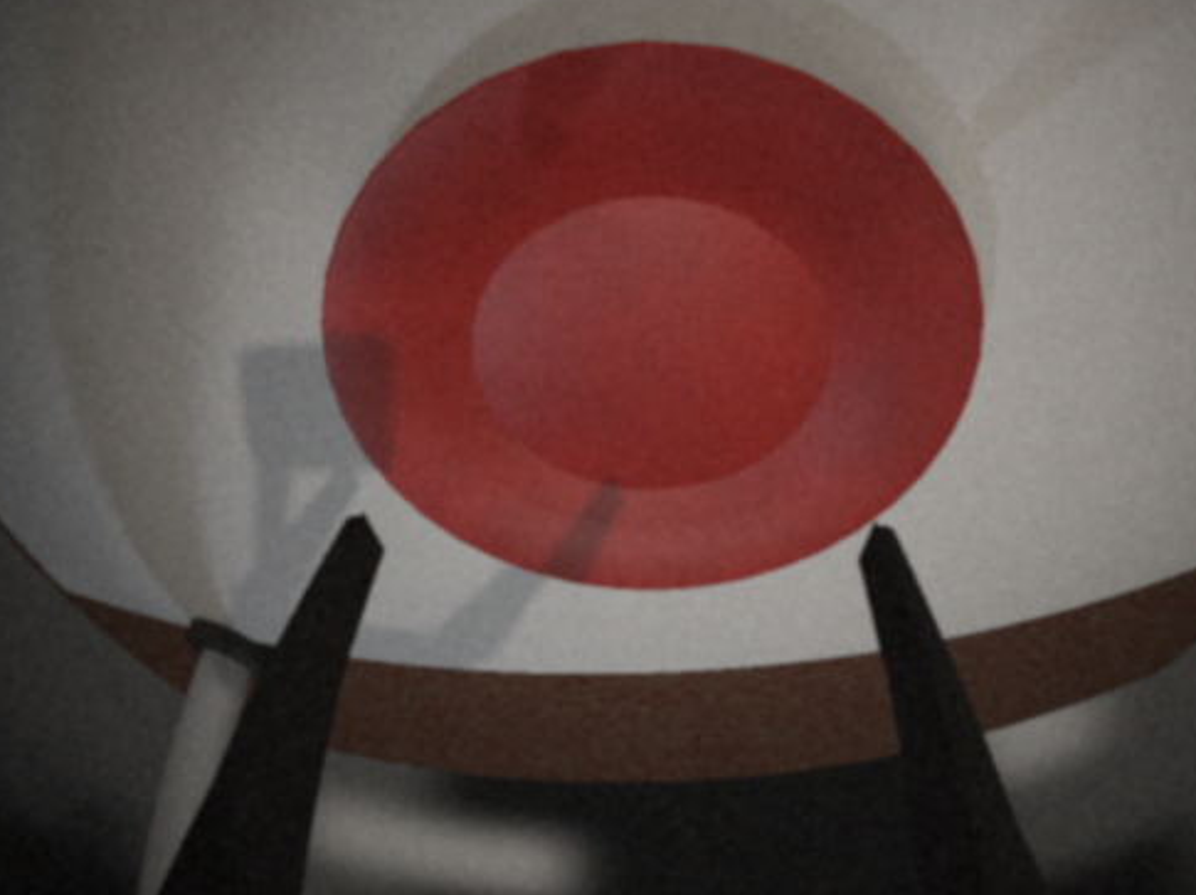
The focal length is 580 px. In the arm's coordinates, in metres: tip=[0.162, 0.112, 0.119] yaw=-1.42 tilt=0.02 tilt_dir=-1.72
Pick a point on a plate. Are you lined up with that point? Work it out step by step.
Plate: pixel (652, 316)
Where the gripper would land: (625, 307)
Offset right in the image ≈ 0.009 m
Offset up in the image ≈ -0.003 m
Image right, in the arm's axes = (cos(yaw), sin(yaw)) = (cos(-1.42), sin(-1.42)) = (0.150, -0.989)
Image up, in the arm's axes = (-sin(yaw), cos(yaw)) = (0.989, 0.150)
Move = offset right × image right + offset up × image up = 0.009 × (0.150, -0.989) + (-0.003) × (0.989, 0.150) = (-0.002, -0.009) m
Target = tip + move = (0.162, 0.112) + (-0.002, -0.009) = (0.160, 0.103) m
Length of the move = √((-0.002)² + (-0.009)²) = 0.009 m
Lined up (within 0.02 m)? 0.009 < 0.02, so yes
